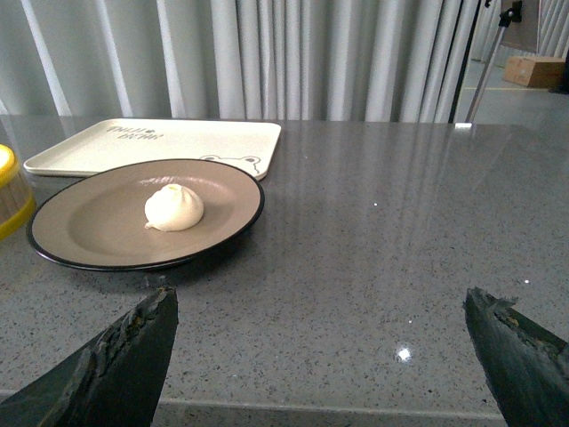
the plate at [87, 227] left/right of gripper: left
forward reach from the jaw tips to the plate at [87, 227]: 224 millimetres
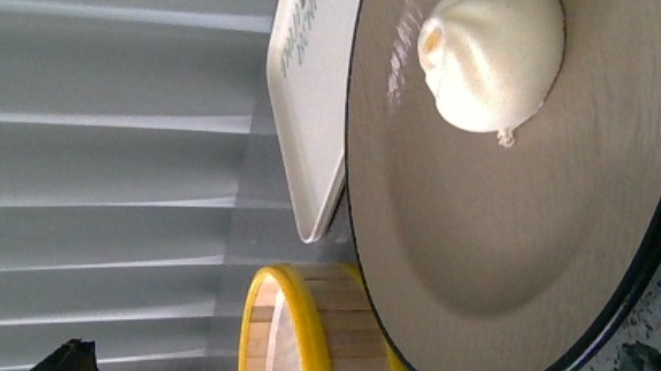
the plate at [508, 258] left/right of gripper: right
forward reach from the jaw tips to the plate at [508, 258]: 121 millimetres
